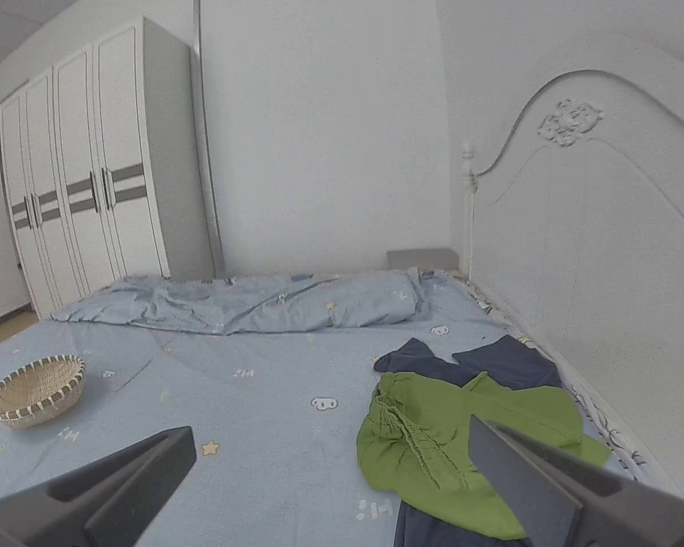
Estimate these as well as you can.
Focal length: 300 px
is the spot at pixel [480, 115] closer than 0.5 m to the camera
no
is the spot at pixel [300, 72] closer than 2.6 m to the camera
yes
is the spot at pixel [409, 94] closer than 0.8 m to the camera
no
is the spot at pixel [266, 60] closer than 4 m to the camera
yes
is the spot at pixel [423, 218] closer than 4 m to the camera
yes
is the spot at pixel [416, 332] closer than 2 m to the camera
yes
In three-dimensional space, how far apart are the spot at pixel [409, 94] and the spot at pixel [423, 218]? Reply in plain English.
The spot at pixel [423, 218] lies at a distance from the spot at pixel [409, 94] of about 0.76 m.
